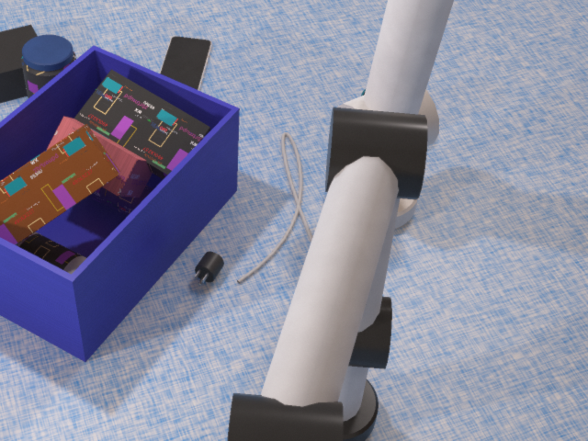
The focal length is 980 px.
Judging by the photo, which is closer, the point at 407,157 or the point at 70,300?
the point at 407,157

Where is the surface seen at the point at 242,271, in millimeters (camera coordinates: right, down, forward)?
(-75, 74, 1421)

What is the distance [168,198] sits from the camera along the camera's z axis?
131.8 cm

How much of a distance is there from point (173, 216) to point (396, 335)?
13.84 inches

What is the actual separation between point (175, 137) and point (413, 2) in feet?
1.319

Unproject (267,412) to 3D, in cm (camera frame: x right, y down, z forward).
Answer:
(-2.1, 15.5, 78.8)

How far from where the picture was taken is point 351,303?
2.811ft

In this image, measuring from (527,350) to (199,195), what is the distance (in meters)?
0.511

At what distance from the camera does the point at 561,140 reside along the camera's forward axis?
1.660 m

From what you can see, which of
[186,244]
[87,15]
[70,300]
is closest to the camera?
[70,300]

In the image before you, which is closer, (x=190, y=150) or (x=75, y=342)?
(x=75, y=342)

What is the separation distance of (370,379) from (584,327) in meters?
0.328

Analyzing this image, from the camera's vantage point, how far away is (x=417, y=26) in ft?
4.002

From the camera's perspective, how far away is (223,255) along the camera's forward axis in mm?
1438

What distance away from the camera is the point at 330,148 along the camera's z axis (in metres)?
0.944

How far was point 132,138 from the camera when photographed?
1394mm

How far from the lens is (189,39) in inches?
69.68
